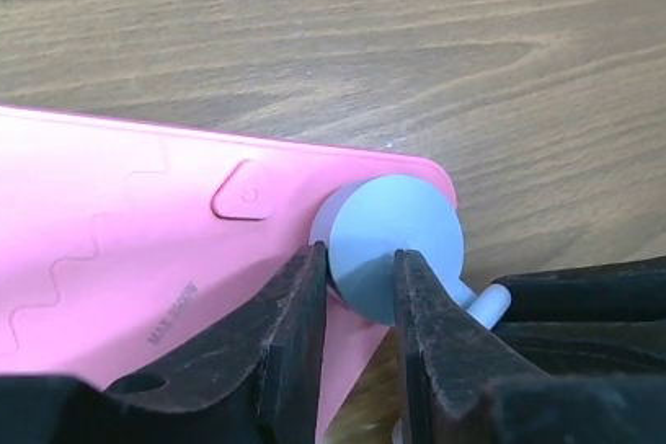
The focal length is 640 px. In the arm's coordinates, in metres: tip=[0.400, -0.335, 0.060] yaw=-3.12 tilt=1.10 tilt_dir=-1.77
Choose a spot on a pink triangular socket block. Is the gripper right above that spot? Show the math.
Pink triangular socket block: pixel (80, 244)
Going straight down, the gripper lands at: (299, 270)
Offset right in the image ≈ -0.060 m
Offset up in the image ≈ 0.002 m
Image right, in the arm's axes = (cos(yaw), sin(yaw)) = (cos(-3.12), sin(-3.12)) = (-1.000, -0.022)
Image up, in the arm's axes = (-sin(yaw), cos(yaw)) = (0.022, -1.000)
Move = offset right × image right + offset up × image up = -0.060 × (-1.000, -0.022) + 0.002 × (0.022, -1.000) = (0.060, -0.001) m
New position = tip + move = (0.400, -0.335) + (0.060, -0.001) = (0.460, -0.336) m
Distance to move = √(0.060² + (-0.001)²) = 0.060 m
Lined up (within 0.02 m)? 0.060 ≥ 0.02, so no
